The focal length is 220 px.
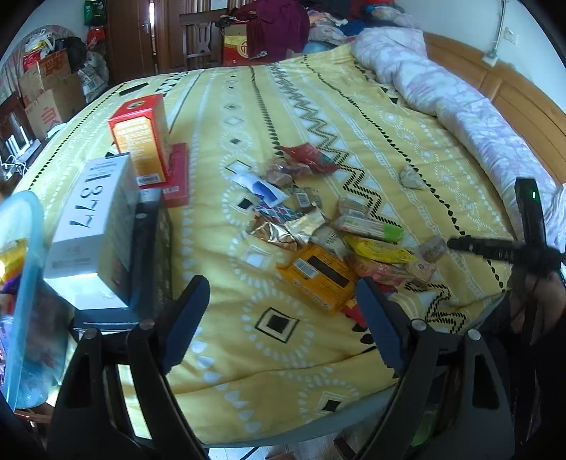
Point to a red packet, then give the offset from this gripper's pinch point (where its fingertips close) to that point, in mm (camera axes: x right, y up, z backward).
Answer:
[311,157], offset (65, 169, -289)

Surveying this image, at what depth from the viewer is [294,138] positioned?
1.579 feet

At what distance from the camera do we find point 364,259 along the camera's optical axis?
253 millimetres

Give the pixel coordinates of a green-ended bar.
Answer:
[371,226]

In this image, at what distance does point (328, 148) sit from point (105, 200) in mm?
448

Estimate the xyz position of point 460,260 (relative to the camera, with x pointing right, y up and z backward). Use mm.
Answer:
(316, -63, -279)

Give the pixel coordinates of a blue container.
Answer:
(21, 283)

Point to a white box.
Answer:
(92, 226)

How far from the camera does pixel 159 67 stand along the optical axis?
4.522 ft

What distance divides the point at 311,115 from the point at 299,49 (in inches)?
44.96

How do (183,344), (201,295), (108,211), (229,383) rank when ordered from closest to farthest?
1. (183,344)
2. (201,295)
3. (108,211)
4. (229,383)

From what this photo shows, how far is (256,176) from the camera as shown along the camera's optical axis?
1.167 feet

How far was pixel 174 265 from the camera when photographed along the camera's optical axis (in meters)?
0.26

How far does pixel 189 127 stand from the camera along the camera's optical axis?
473mm

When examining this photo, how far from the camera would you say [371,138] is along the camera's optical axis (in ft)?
1.70

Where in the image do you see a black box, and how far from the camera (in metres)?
[149,255], 0.189 metres

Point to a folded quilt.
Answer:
[460,106]

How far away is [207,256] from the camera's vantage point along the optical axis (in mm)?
271

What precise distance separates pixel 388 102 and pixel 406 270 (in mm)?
747

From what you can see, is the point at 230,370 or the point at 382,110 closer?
the point at 230,370

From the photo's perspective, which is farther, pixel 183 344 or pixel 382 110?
pixel 382 110

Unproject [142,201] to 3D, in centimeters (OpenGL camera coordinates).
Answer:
(-17.0, 2.9, -22.9)

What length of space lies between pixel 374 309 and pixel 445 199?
469mm
